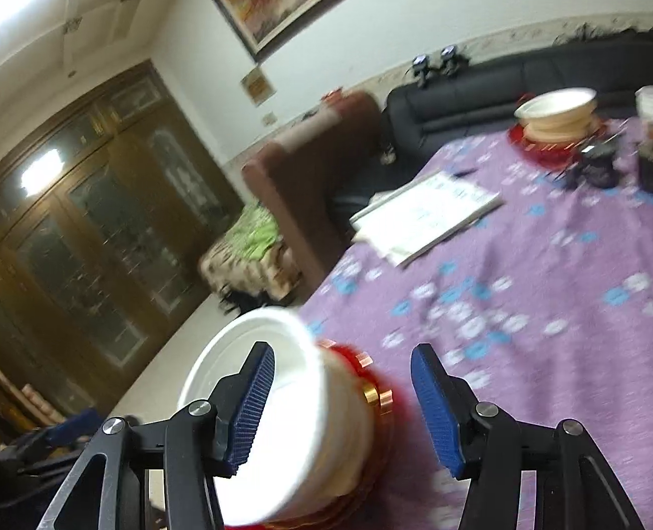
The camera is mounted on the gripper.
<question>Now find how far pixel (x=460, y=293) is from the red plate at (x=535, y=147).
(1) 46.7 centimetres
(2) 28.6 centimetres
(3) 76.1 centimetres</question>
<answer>(2)</answer>
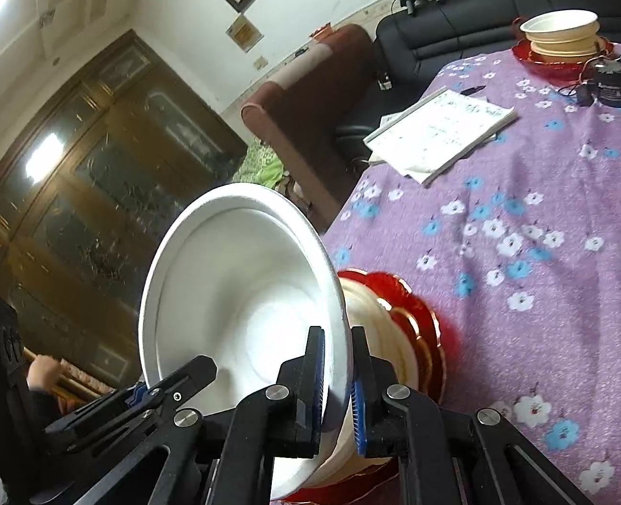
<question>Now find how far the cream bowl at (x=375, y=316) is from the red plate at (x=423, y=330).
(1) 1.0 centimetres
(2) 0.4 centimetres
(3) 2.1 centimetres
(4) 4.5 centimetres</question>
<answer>(4)</answer>
